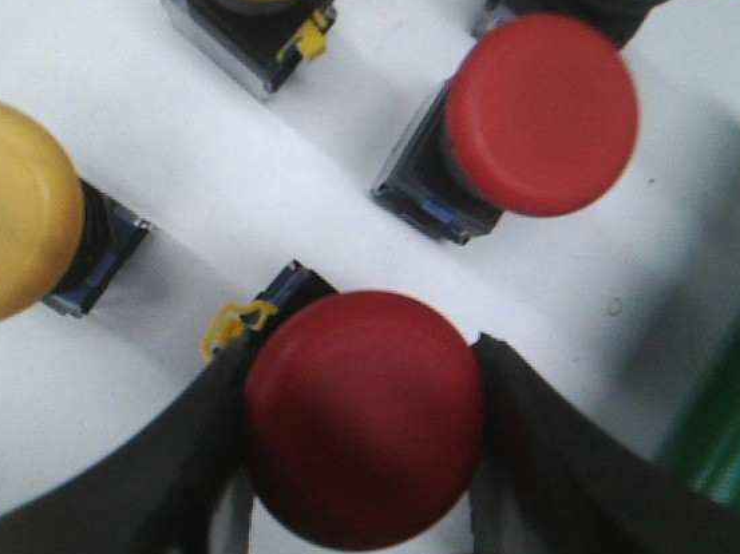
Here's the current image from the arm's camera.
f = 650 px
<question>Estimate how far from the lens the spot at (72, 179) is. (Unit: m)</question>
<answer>0.110 m</answer>
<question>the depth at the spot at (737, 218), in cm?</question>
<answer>21.6 cm</answer>
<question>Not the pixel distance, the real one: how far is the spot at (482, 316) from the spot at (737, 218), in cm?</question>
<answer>9.3 cm</answer>
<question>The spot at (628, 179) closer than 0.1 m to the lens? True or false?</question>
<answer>False</answer>
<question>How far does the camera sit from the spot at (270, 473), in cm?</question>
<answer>10.4 cm</answer>
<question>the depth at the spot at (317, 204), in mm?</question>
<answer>190 mm</answer>
